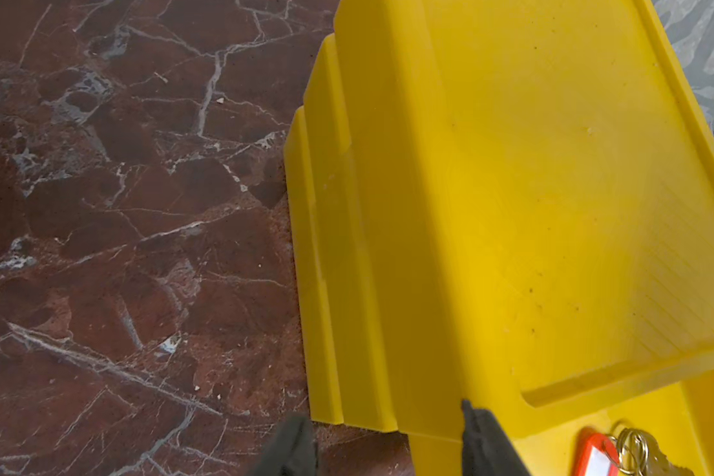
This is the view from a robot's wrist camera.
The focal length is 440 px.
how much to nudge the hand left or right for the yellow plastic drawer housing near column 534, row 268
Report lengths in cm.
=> That's 5.4 centimetres right.
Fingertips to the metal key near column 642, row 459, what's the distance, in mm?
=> Roughly 204 millimetres.
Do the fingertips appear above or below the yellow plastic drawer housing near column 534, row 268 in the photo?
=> In the photo, the fingertips are below the yellow plastic drawer housing near column 534, row 268.
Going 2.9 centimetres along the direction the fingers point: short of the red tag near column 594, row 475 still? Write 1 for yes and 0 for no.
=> 1
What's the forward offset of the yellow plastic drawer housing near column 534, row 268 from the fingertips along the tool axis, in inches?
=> 2.7 inches in the pointing direction.
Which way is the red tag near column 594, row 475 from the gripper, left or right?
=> Right!
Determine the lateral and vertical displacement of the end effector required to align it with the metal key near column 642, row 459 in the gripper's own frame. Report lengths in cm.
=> It's 13.3 centimetres right and 13.3 centimetres down in the gripper's frame.
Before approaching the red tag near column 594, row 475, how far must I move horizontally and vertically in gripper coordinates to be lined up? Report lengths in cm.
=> The in-plane displacement from the gripper axis to the red tag near column 594, row 475 amounts to 10.0 centimetres right and 12.2 centimetres down.
